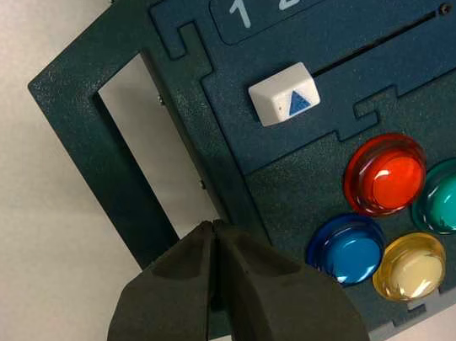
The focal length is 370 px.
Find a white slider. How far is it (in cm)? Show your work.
Location: (283, 93)
Endpoints: (254, 110), (314, 80)
Apparent span = √((314 - 254)² + (110 - 80)²) = 67 px
True span ≈ 1.9 cm
Distance = focal length × true span / apparent span = 370 × 1.9 / 67 = 10.5 cm
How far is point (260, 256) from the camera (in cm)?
10.0
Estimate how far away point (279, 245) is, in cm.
14.0
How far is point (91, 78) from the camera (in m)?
0.109
